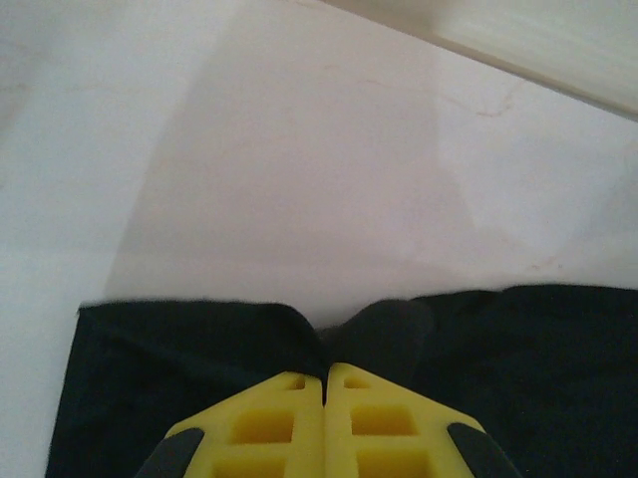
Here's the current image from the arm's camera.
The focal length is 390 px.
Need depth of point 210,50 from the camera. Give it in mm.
approx. 299 millimeters
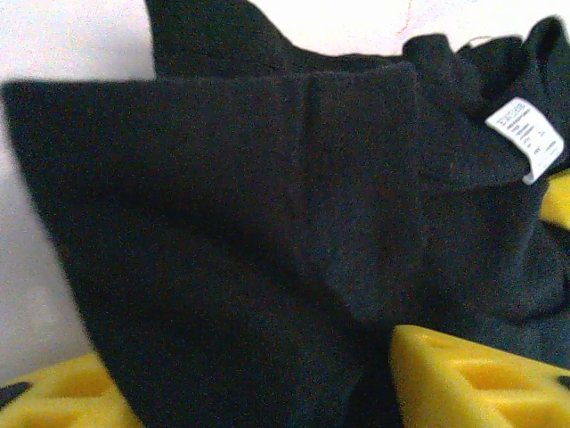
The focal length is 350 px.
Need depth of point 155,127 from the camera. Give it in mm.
approx. 60 millimeters
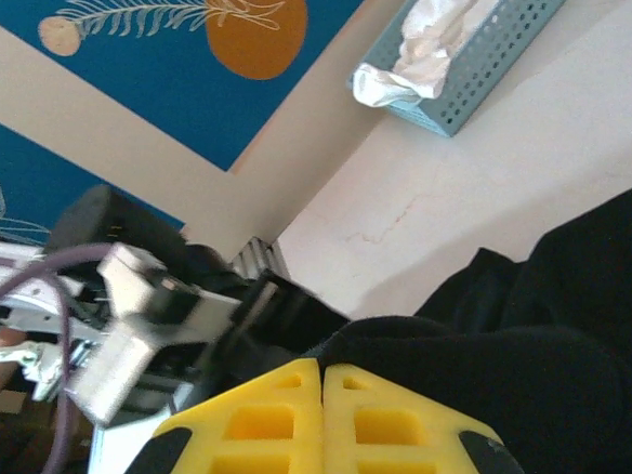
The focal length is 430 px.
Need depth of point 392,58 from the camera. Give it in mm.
approx. 658 millimeters
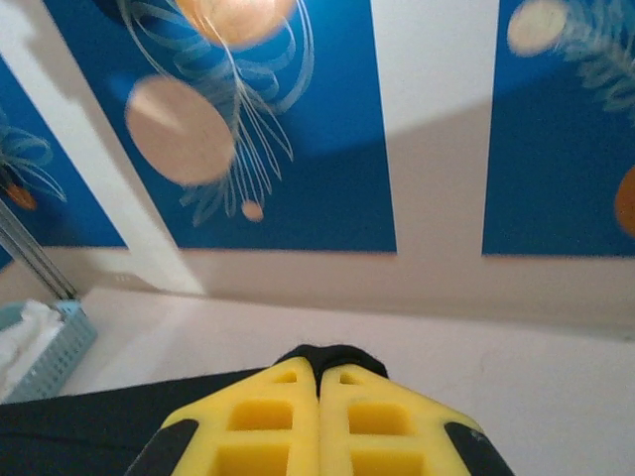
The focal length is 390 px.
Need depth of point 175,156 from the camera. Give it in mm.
approx. 603 millimeters
